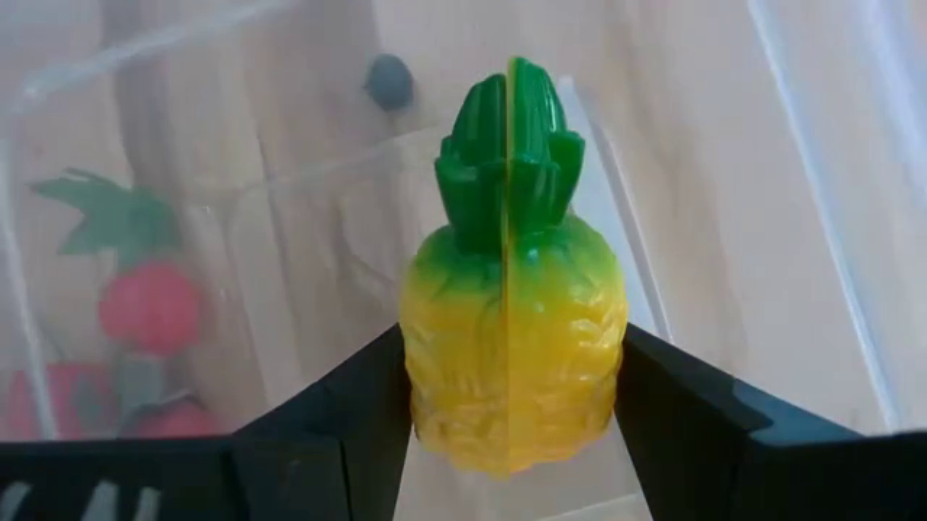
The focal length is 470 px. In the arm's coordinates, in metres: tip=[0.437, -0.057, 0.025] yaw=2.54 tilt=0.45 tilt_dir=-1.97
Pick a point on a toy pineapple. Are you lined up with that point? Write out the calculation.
Toy pineapple: at (513, 308)
Where the gripper would land: (514, 343)
Offset right in the image ≈ 0.000 m
Offset up in the image ≈ 0.009 m
Image right, in the arm's axes = (cos(yaw), sin(yaw)) = (cos(2.54), sin(2.54)) = (-0.824, 0.566)
Image up, in the arm's axes = (-sin(yaw), cos(yaw)) = (-0.566, -0.824)
Move = offset right × image right + offset up × image up = 0.000 × (-0.824, 0.566) + 0.009 × (-0.566, -0.824) = (-0.005, -0.007) m
Goal = tip + move = (0.437, -0.057) + (-0.005, -0.007) = (0.432, -0.064) m
Length of the move = √((-0.005)² + (-0.007)²) = 0.009 m
Lined up (within 0.02 m)? 0.009 < 0.02, so yes
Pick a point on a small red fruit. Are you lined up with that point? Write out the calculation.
Small red fruit: at (149, 303)
Where the gripper would land: (514, 343)
Offset right in the image ≈ -0.114 m
Offset up in the image ≈ 0.008 m
Image right, in the arm's axes = (cos(yaw), sin(yaw)) = (cos(2.54), sin(2.54)) = (-0.824, 0.566)
Image up, in the arm's axes = (-sin(yaw), cos(yaw)) = (-0.566, -0.824)
Move = offset right × image right + offset up × image up = -0.114 × (-0.824, 0.566) + 0.008 × (-0.566, -0.824) = (0.089, -0.071) m
Goal = tip + move = (0.437, -0.057) + (0.089, -0.071) = (0.526, -0.128) m
Length of the move = √(0.089² + (-0.071)²) = 0.114 m
Lined up (within 0.02 m)? 0.114 ≥ 0.02, so no
